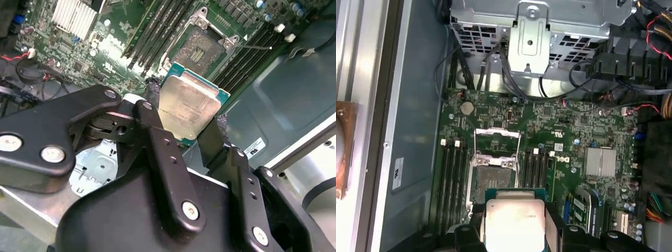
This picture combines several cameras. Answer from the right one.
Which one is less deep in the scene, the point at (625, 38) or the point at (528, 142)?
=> The point at (625, 38)
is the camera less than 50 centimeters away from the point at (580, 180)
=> Yes
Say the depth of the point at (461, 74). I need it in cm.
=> 34.0 centimeters
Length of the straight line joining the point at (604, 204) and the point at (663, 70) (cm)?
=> 20.0 centimeters
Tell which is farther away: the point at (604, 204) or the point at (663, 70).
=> The point at (604, 204)
